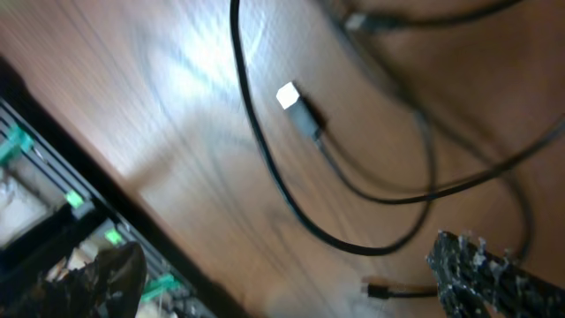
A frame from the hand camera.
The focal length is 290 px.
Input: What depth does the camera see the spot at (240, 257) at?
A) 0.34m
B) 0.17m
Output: A
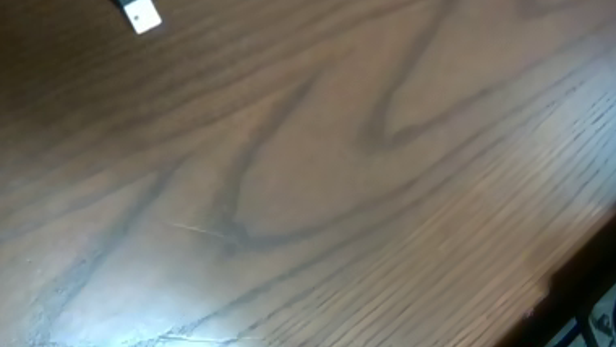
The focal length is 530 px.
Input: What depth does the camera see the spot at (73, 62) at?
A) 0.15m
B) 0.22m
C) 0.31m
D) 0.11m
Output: B
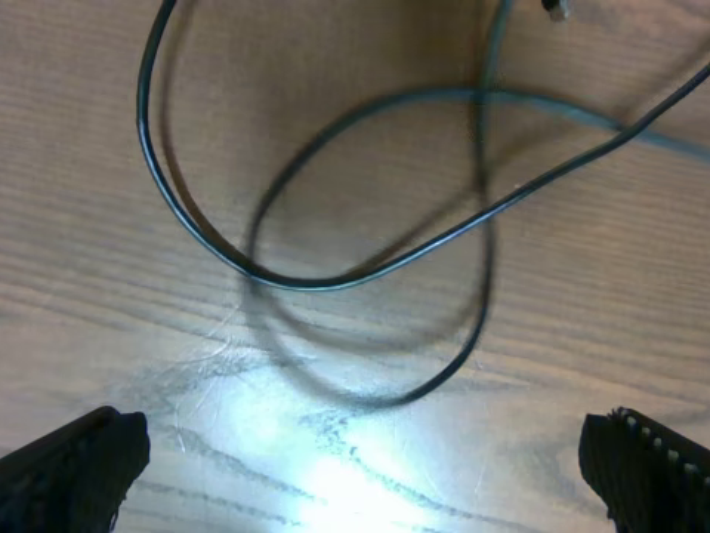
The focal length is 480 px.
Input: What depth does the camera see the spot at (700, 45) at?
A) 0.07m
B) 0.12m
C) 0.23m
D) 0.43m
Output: C
